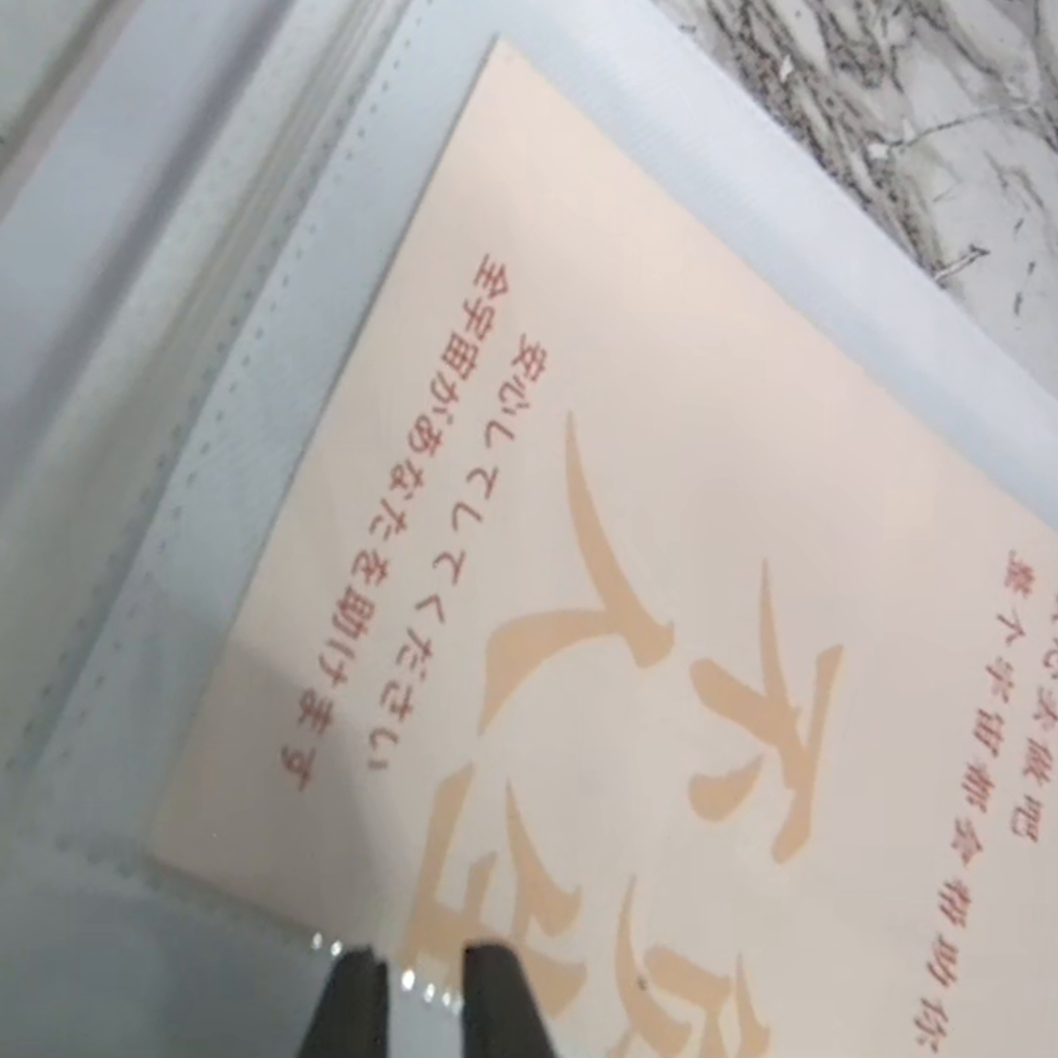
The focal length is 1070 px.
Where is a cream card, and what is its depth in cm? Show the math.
Position in the image: (666, 696)
Edges: (579, 1049), (883, 391)
Size in the image = √((883 - 579)² + (1049 - 391)²) = 725 px
Real size ≈ 9.1 cm
Depth = focal length × real size / size in the image = 1070 × 9.1 / 725 = 13.4 cm
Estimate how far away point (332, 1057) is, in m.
0.08
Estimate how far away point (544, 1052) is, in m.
0.08
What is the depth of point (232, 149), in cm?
11.6
